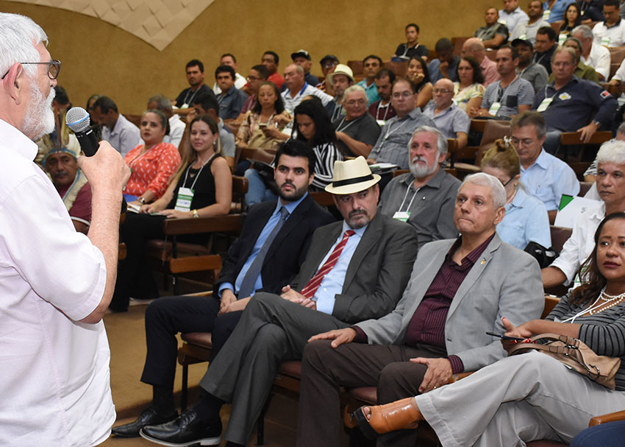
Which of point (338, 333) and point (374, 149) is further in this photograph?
point (374, 149)

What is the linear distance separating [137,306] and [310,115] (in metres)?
1.62

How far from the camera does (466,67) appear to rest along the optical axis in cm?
749

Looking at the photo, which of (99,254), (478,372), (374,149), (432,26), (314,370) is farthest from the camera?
(432,26)

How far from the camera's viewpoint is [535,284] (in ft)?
8.37

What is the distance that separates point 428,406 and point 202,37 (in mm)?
8617

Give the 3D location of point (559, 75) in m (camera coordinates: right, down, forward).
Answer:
(1.88, -1.12, 5.99)

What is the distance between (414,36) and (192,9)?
3069 mm

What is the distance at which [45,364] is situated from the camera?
127cm

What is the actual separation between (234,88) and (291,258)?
5.22m

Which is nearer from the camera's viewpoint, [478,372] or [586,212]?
[478,372]

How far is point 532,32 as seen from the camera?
34.4 feet

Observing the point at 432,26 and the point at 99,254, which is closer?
the point at 99,254

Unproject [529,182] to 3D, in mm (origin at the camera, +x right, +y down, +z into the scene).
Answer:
(1168, -217, 4239)

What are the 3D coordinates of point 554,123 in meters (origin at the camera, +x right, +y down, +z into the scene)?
(1.81, -0.75, 5.91)

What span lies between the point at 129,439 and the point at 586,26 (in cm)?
642

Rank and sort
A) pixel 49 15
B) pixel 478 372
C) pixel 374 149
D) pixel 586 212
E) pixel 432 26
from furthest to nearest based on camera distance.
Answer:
pixel 432 26 → pixel 49 15 → pixel 374 149 → pixel 586 212 → pixel 478 372

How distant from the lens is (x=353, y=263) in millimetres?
2997

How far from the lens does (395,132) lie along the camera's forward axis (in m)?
5.51

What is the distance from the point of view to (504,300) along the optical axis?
2.52m

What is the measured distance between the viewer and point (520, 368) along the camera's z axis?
7.03ft

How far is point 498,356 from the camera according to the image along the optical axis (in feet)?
8.15

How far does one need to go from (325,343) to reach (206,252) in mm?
2336
